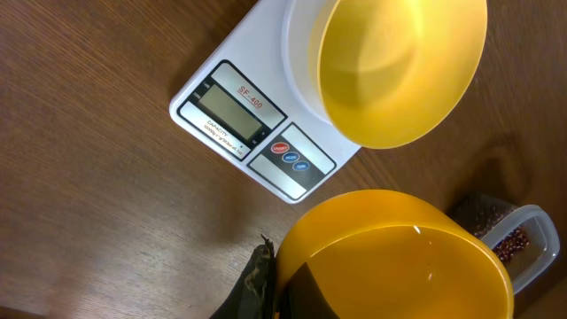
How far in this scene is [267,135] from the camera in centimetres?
24.1

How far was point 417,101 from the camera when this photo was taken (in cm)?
22.2

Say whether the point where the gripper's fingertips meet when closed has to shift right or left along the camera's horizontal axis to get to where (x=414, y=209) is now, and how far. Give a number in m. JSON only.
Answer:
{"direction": "right", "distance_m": 0.040}

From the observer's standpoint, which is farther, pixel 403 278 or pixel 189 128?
pixel 189 128

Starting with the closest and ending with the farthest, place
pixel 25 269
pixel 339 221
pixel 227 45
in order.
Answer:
pixel 339 221
pixel 227 45
pixel 25 269

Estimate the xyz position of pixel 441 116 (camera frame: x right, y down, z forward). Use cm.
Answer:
(11.3, -3.1, 20.6)

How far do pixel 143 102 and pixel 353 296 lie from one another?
0.647ft

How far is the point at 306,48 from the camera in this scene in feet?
0.62

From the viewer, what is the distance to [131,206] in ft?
0.82

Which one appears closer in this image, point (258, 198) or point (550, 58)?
point (258, 198)

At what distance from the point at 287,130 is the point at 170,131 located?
0.314 feet

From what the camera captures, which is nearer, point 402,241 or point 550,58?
point 402,241

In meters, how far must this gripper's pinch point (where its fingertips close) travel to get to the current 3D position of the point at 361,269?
0.03

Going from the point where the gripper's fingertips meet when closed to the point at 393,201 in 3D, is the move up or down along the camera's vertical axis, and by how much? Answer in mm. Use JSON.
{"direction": "up", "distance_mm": 21}

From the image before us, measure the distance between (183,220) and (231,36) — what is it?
0.17 meters

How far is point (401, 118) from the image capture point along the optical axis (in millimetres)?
221

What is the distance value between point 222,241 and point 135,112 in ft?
0.50

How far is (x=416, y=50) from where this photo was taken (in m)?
0.22

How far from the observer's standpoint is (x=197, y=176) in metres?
0.26

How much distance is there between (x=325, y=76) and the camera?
209mm

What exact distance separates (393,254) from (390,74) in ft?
0.55

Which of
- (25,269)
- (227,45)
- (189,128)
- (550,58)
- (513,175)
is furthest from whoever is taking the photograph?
(513,175)

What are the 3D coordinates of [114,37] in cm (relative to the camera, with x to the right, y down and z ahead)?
(-11.5, -8.3, 19.4)

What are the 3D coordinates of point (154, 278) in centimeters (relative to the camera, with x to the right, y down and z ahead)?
(-13.3, 12.1, 29.2)

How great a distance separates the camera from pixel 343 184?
31.7 centimetres

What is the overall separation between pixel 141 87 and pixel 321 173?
16.8cm

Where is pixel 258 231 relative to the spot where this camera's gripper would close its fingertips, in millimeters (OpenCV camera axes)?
(-27, 43, 212)
